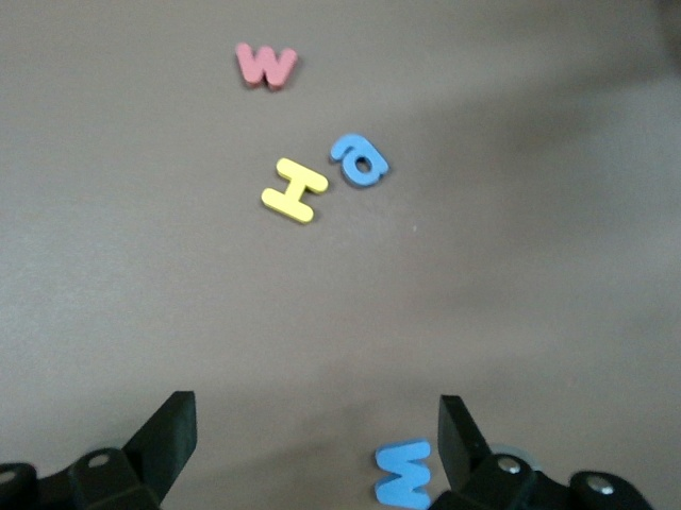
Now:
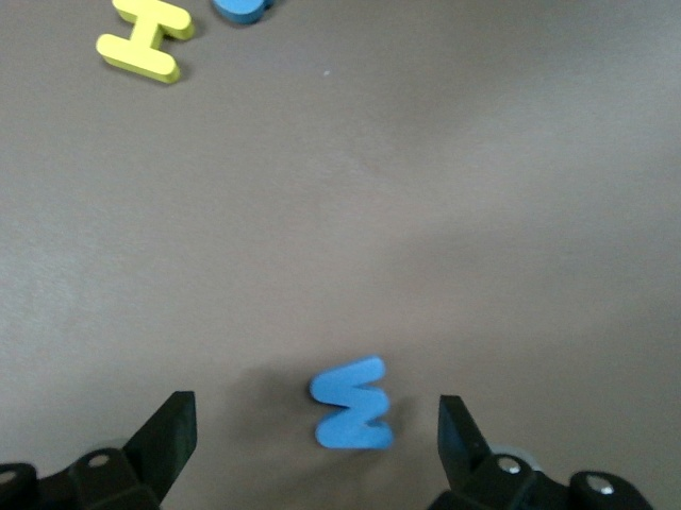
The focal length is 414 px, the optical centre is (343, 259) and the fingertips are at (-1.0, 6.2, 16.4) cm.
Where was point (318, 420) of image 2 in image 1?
[376, 482]
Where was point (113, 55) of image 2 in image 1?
[271, 204]
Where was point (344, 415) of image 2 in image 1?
[397, 481]
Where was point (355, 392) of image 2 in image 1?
[407, 465]
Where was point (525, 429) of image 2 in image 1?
out of view
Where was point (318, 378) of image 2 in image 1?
[382, 451]
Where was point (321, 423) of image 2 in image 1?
[379, 484]
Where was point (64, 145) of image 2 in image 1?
[225, 257]
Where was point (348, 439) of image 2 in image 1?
[398, 499]
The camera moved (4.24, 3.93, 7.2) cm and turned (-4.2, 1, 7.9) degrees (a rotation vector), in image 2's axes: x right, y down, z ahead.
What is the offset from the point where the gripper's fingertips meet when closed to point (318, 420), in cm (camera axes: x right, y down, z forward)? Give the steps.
Same point in image 1: (376, 482)
Lens distortion: small
Corrected for the turn = (376, 482) rotated by (4.2, -1, -7.9) degrees = (395, 438)
Disparity in x = 395 − 318 = 77 px
Pixels from centre = 395 − 343 = 52 px
Depth = (focal length × move right − pixels from centre × move ahead) ÷ disparity = (414 × 4.24 − 52 × 7.2) ÷ 77 = (1755.36 − 374.4) ÷ 77 = 1380.96 ÷ 77 = 17.9 cm
Right of the camera = (x − centre x) × depth ÷ focal length = (318 − 343) × 17.9 ÷ 414 = -1.1 cm
Down from the camera = (y − centre y) × depth ÷ focal length = (420 − 259) × 17.9 ÷ 414 = 7.0 cm
From the fingertips = (right, down, depth) − fingertips = (-1.1, 7.0, 17.9) − (-1.0, 6.2, 16.4) = (-0.1, 0.8, 1.5) cm
Would closing now pinch that exact spot? no
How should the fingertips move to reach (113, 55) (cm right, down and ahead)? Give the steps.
Same point in image 1: (271, 204)
Lens distortion: small
Corrected for the turn = (271, 204) rotated by (4.2, -1, -7.9) degrees = (254, 184)
Disparity in x = 254 − 113 = 141 px
Pixels from centre = 254 − 343 = -89 px
Depth = (focal length × move right − pixels from centre × move ahead) ÷ disparity = (414 × 4.24 − (-89) × 7.2) ÷ 141 = (1755.36 − (-640.8)) ÷ 141 = 2396.16 ÷ 141 = 17.0 cm
Right of the camera ≈ -9.6 cm
Down from the camera ≈ -8.5 cm
From the fingertips = (right, down, depth) − fingertips = (-9.6, -8.5, 17.0) − (-1.0, 6.2, 16.4) = (-8.6, -14.7, 0.6) cm
Would closing now pinch that exact spot? no
